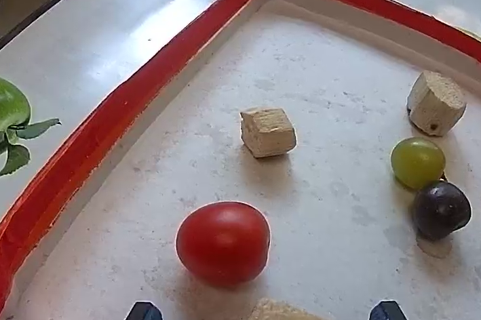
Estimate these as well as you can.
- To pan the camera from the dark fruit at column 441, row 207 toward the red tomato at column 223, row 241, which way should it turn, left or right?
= left
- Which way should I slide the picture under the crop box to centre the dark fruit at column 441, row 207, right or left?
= left
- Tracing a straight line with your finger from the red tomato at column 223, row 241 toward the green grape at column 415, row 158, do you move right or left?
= right
